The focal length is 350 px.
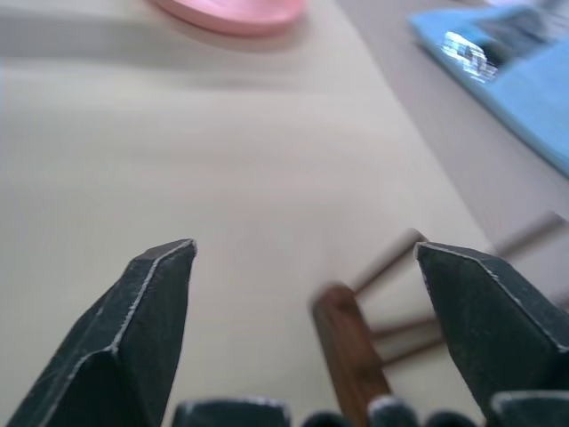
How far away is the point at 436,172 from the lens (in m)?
0.340

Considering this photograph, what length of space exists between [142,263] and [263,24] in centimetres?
33.9

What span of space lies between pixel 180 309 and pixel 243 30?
32.5 centimetres

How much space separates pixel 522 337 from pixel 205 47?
1.108 ft

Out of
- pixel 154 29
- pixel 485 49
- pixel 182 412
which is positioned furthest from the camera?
pixel 485 49

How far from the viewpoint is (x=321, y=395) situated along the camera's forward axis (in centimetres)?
19.2

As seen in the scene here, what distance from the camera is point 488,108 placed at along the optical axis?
409mm

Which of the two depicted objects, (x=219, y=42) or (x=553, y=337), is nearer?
(x=553, y=337)

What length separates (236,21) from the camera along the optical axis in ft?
1.078

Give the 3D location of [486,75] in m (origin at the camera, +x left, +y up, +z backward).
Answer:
(-0.248, 0.166, -0.416)

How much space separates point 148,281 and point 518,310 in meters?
0.070

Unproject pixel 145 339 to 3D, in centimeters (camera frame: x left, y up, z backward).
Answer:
(2.5, -2.3, -6.4)

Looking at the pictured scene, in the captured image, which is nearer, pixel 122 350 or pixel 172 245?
pixel 122 350

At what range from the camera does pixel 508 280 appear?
0.226ft

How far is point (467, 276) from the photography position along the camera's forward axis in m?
0.078

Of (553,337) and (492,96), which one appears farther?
(492,96)

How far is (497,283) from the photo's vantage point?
69 millimetres

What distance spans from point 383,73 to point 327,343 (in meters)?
0.336

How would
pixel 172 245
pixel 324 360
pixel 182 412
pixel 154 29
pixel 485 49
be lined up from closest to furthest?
1. pixel 182 412
2. pixel 172 245
3. pixel 324 360
4. pixel 154 29
5. pixel 485 49

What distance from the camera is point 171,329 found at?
0.077 m

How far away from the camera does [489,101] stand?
1.327ft

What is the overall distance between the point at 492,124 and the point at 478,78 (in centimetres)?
5.8

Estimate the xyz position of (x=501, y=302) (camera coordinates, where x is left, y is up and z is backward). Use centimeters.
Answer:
(-4.3, -1.7, -6.7)
